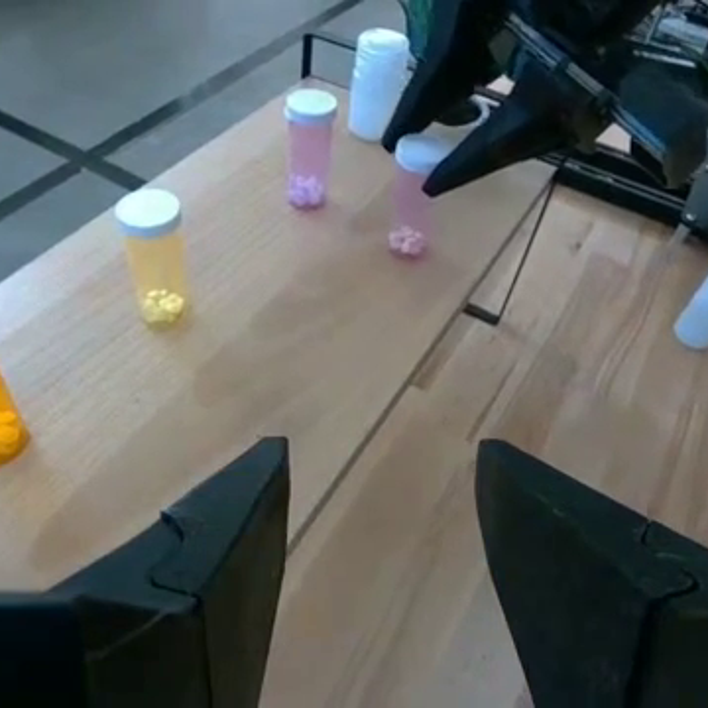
**Question:** If the white bottle at (382,81) were pushed straight away from the yellow bottle at (152,258), which way would it move from the camera's view, right or left?
**Answer:** Right.

**Question:** In a left-right flipped copy of this picture, which side would the yellow bottle at (152,258) be on relative to the upright pink bottle at (410,195), left or right?
**Answer:** Right.

